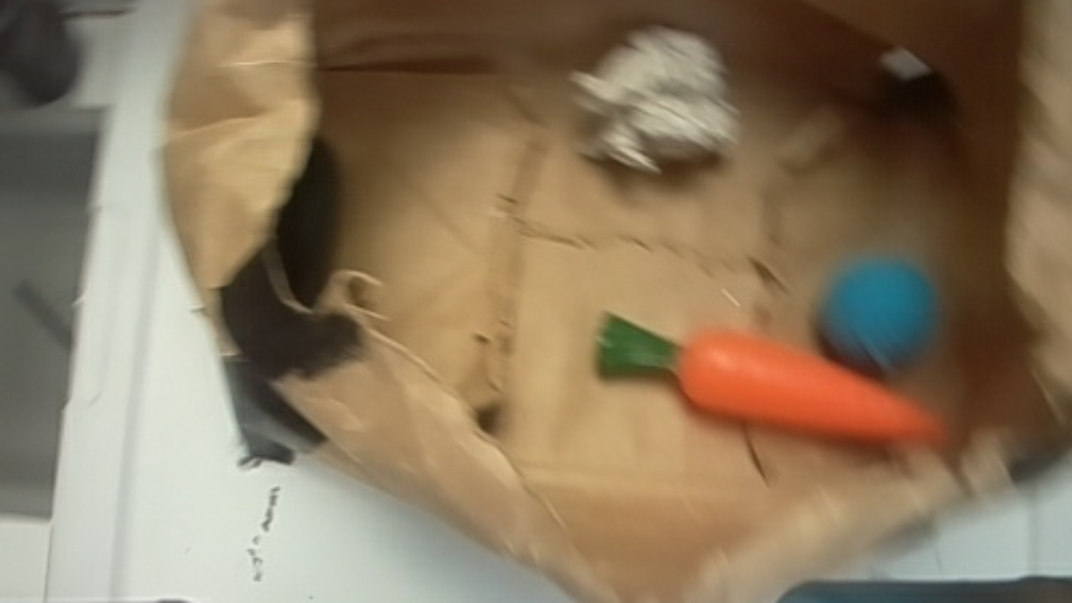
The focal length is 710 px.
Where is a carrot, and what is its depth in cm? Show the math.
Location: (745, 377)
Opposite edges: (598, 340), (943, 426)
Apparent size = √((943 − 598)² + (426 − 340)²) = 356 px
Actual size ≈ 12.4 cm
Depth = focal length × actual size / apparent size = 710 × 12.4 / 356 = 24.7 cm
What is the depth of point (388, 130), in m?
0.280
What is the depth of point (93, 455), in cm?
27.4
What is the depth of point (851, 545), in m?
0.151
